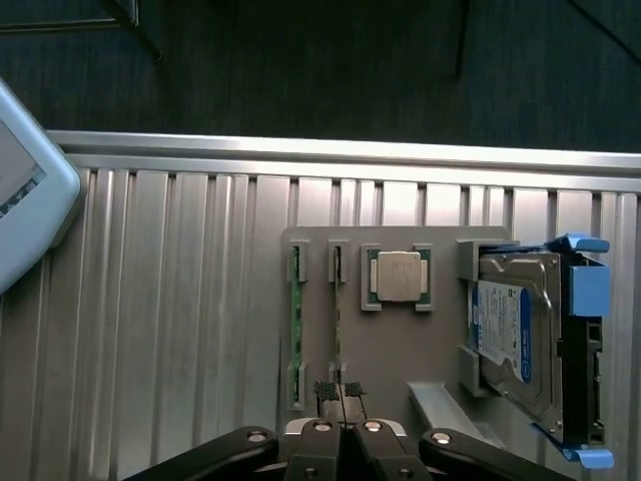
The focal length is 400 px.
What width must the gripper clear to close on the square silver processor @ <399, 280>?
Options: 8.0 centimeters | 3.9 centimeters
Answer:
3.9 centimeters
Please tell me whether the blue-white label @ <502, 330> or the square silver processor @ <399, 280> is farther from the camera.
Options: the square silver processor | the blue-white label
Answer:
the square silver processor
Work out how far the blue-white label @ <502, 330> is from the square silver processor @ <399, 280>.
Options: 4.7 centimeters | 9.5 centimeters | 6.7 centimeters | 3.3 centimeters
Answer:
9.5 centimeters
